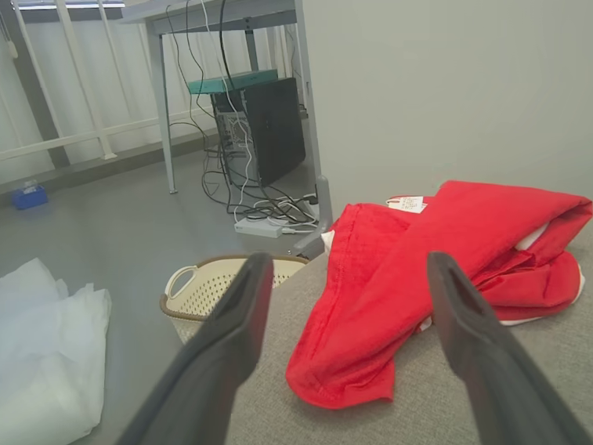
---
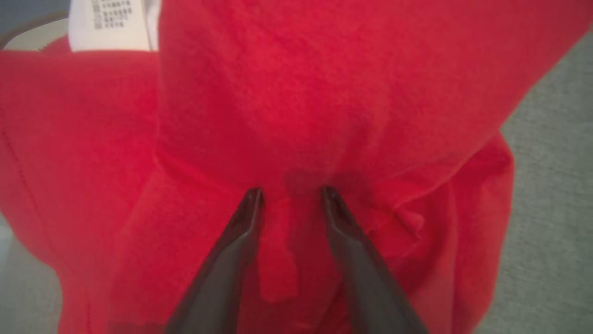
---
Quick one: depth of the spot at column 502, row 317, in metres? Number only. 0.10
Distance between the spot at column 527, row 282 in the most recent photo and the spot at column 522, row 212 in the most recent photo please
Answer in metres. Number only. 0.03
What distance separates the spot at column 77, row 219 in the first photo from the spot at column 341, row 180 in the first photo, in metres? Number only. 1.24
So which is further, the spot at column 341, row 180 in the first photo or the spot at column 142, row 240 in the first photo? spot at column 142, row 240 in the first photo
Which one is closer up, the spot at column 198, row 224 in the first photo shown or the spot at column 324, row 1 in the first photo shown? spot at column 324, row 1 in the first photo shown
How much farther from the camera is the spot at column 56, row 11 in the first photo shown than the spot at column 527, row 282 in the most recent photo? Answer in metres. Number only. 1.85
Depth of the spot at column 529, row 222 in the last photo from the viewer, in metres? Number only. 0.11
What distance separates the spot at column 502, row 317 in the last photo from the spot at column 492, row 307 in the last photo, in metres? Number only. 0.01
